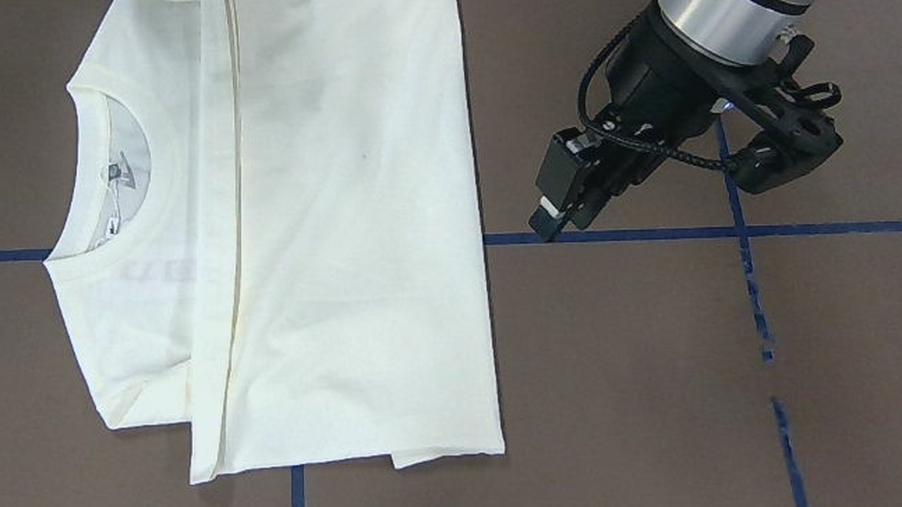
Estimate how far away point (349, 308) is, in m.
0.795
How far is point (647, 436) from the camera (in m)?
0.781
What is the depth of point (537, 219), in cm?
66.5
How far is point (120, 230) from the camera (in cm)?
82.1
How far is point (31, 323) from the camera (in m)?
0.796
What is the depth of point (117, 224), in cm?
82.4
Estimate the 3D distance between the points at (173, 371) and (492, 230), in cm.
29.6
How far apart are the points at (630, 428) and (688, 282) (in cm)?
14.0
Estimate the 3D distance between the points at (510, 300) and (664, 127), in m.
0.283
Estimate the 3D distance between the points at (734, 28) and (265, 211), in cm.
43.7
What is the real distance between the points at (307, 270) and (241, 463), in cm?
16.0
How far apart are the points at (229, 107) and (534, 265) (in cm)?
30.5
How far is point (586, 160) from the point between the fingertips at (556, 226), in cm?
11.4
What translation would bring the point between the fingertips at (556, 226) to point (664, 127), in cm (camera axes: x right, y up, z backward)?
4.3, 7.2, 10.5
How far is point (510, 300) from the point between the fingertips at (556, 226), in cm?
15.1
